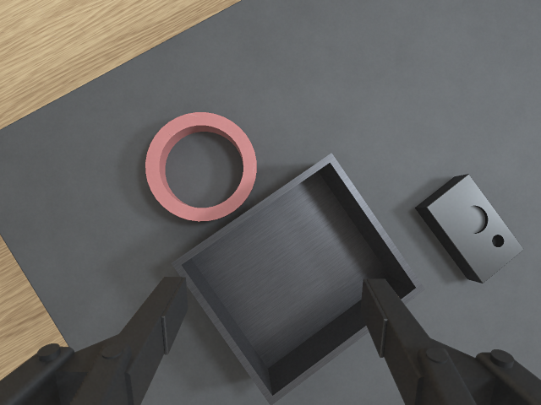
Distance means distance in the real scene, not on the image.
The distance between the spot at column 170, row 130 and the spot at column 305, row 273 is 7 inches.
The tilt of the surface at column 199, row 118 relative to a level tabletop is 0°.
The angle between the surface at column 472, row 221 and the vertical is 90°.
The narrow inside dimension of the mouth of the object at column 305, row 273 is 5 inches.
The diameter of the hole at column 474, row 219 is 1 inch.
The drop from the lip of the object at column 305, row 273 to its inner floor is 2 inches.
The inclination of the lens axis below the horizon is 85°.
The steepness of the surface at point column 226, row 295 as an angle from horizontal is 0°.
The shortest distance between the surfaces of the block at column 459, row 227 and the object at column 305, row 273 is 2 inches.
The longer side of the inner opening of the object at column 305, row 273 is 6 inches.
